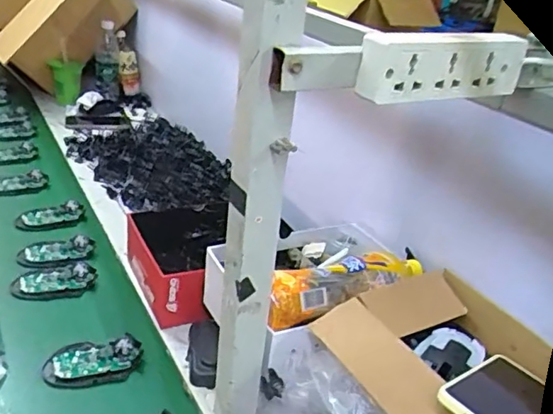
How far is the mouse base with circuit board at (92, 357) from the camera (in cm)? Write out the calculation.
Edges: (41, 373), (143, 353)
Physical size ≈ 12.9 cm
Size in pixels = √((143 − 41)² + (373 − 353)²) = 104 px
Focal length ≈ 550 px
Distance from the camera = focal length × physical size ÷ size in pixels = 550 × 12.9 ÷ 104 = 68.2 cm
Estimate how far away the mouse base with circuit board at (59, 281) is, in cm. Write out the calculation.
Edges: (10, 291), (97, 275)
Physical size ≈ 13.2 cm
Size in pixels = √((97 − 10)² + (291 − 275)²) = 88 px
Distance from the camera = focal length × physical size ÷ size in pixels = 550 × 13.2 ÷ 88 = 82.5 cm
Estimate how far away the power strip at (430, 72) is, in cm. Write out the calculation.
Edges: (358, 68), (521, 69)
Physical size ≈ 13.9 cm
Size in pixels = √((521 − 358)² + (69 − 68)²) = 163 px
Distance from the camera = focal length × physical size ÷ size in pixels = 550 × 13.9 ÷ 163 = 46.9 cm
